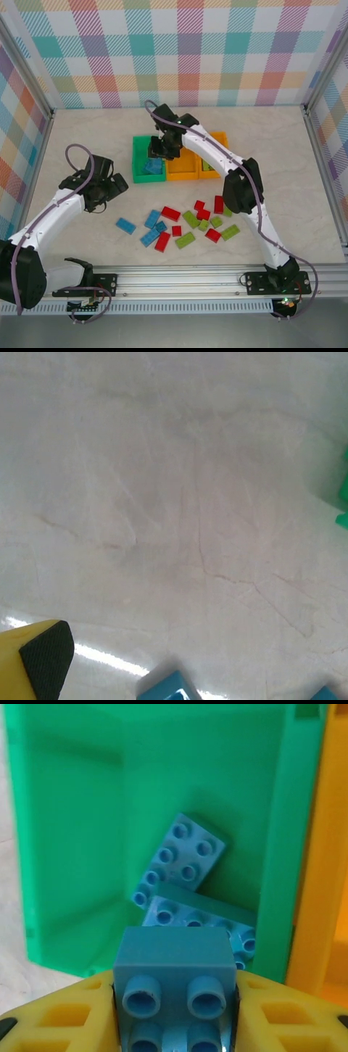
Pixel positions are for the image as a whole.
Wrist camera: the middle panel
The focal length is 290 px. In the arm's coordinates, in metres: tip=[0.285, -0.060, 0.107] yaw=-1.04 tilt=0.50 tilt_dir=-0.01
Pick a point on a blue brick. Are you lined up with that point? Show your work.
Blue brick: pixel (162, 689)
Spot straight below the gripper: (170, 579)
Offset right in the picture ≈ -0.007 m
Offset up in the picture ≈ -0.068 m
Picture right, in the arm's axes = (cos(yaw), sin(yaw)) = (cos(-1.04), sin(-1.04)) = (0.506, -0.862)
Picture up, in the arm's axes = (-sin(yaw), cos(yaw)) = (0.862, 0.506)
Move = offset right × picture right + offset up × picture up = -0.007 × (0.506, -0.862) + (-0.068) × (0.862, 0.506) = (-0.062, -0.028) m
Goal = tip + move = (0.285, -0.060) + (-0.062, -0.028) = (0.223, -0.088) m
Length of the move = √((-0.062)² + (-0.028)²) = 0.068 m
Lined up (within 0.02 m)? 0.068 ≥ 0.02, so no
